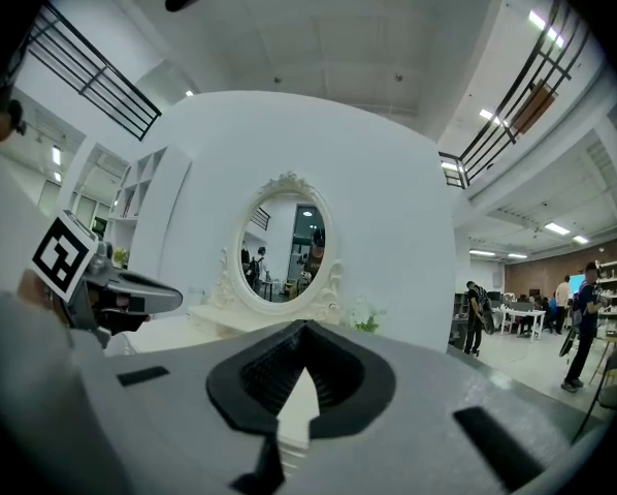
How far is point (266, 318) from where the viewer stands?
666 millimetres

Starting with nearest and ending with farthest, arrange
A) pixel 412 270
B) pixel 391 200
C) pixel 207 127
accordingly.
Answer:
pixel 412 270
pixel 391 200
pixel 207 127

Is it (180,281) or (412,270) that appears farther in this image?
(180,281)

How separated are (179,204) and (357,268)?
132.5 centimetres

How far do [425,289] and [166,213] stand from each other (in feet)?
5.720

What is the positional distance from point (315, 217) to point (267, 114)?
1008 mm

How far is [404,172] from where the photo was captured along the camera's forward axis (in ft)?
2.422

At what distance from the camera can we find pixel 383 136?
2.638ft

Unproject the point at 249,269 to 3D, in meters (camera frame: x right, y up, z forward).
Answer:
(-0.307, -0.113, 0.768)

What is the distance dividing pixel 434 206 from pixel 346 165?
53.3 centimetres

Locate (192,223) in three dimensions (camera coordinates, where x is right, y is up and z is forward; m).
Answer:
(-0.790, 0.159, 0.898)

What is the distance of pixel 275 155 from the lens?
0.871m

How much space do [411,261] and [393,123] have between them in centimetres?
95.5

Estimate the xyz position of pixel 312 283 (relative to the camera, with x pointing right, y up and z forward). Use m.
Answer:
(0.016, -0.158, 0.665)

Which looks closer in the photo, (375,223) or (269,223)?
(375,223)

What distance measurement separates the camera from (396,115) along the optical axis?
3550 mm

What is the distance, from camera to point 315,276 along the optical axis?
2.319ft

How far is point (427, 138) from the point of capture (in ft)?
2.538

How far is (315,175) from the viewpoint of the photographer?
797 mm

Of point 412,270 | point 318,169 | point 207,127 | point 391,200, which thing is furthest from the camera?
point 207,127

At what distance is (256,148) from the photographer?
35.96 inches

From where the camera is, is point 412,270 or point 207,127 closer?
point 412,270

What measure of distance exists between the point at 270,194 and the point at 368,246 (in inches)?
22.51
